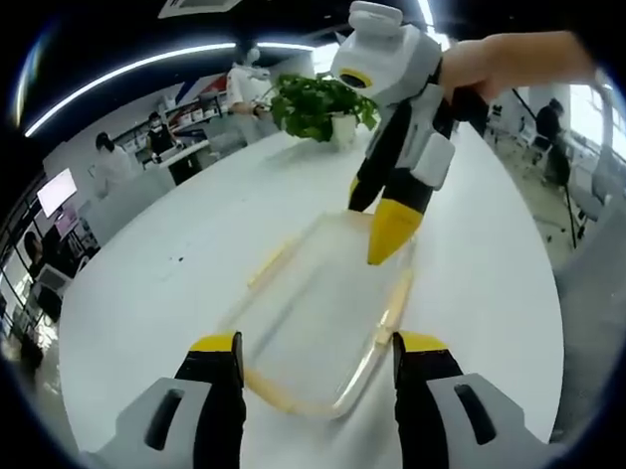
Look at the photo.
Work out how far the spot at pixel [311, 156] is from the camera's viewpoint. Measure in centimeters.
The spot at pixel [311, 156] sits about 64.6 centimetres away.
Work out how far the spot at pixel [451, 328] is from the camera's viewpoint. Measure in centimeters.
The spot at pixel [451, 328] sits about 15.7 centimetres away.
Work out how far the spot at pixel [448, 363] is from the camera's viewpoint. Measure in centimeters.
The spot at pixel [448, 363] sits about 6.2 centimetres away.
